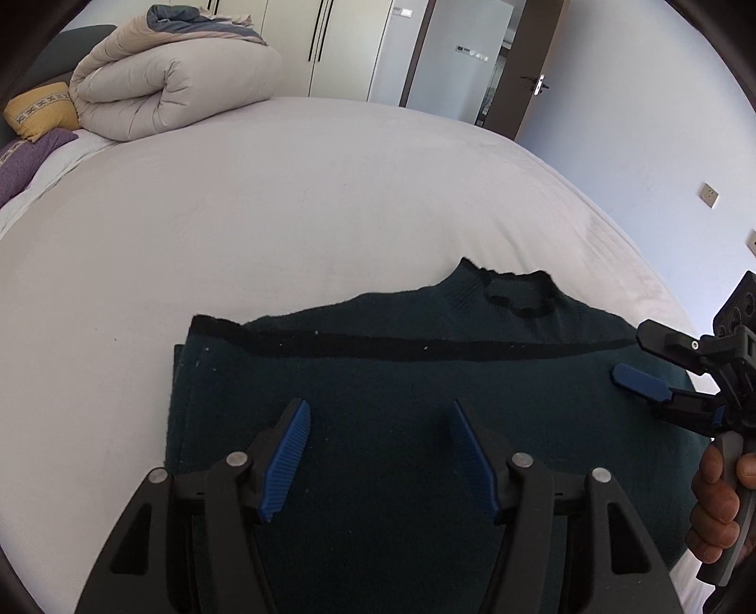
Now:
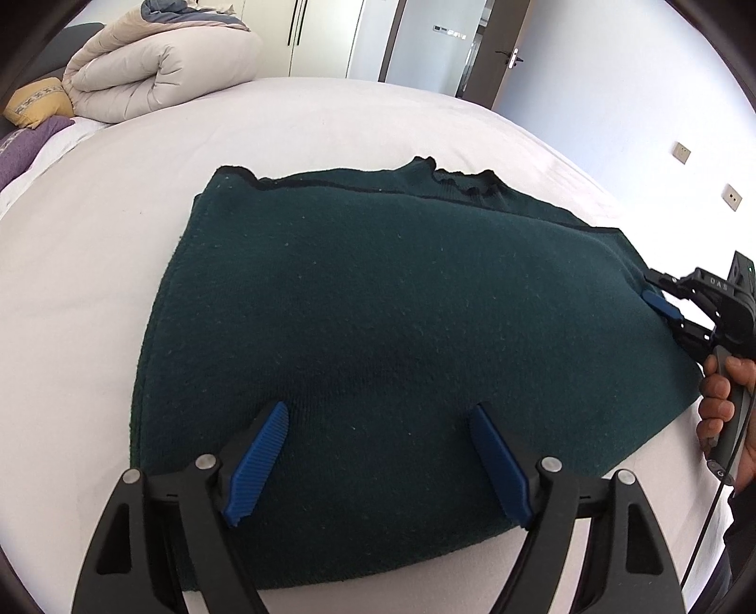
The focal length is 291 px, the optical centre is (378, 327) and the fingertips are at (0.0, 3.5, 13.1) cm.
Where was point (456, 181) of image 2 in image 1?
[509, 298]
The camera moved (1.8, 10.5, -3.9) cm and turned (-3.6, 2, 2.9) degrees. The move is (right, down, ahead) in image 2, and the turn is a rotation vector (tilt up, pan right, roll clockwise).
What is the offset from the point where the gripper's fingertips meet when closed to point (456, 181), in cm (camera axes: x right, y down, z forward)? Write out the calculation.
Match in image 1: (509, 298)
Lens distortion: too large to triangulate
Depth ≈ 26.7 cm
Right of the camera ≈ 8.0 cm
Down from the camera ≈ -15.2 cm
From the fingertips = (right, down, depth) - fingertips = (8.0, -15.2, 26.7) - (0.0, 3.5, 13.1) = (8.0, -18.7, 13.6) cm
Is that point where the fingertips would close? no
